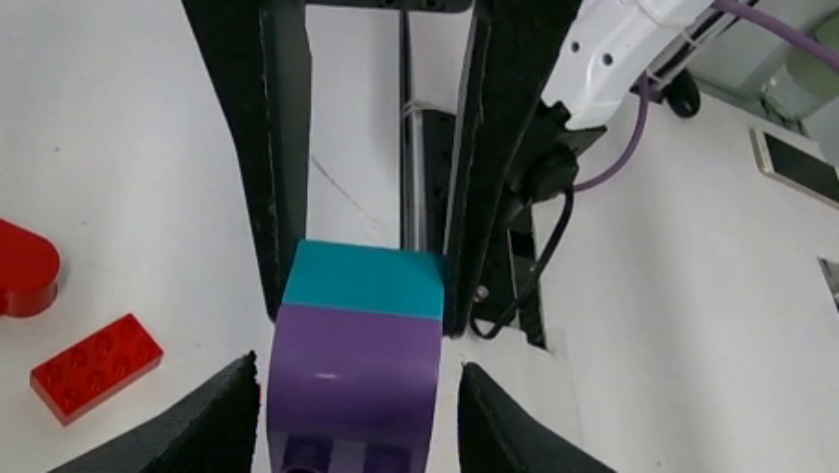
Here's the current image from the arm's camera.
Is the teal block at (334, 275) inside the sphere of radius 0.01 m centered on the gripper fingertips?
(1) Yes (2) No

(2)

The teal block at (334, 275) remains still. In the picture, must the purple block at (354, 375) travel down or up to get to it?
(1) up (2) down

(1)

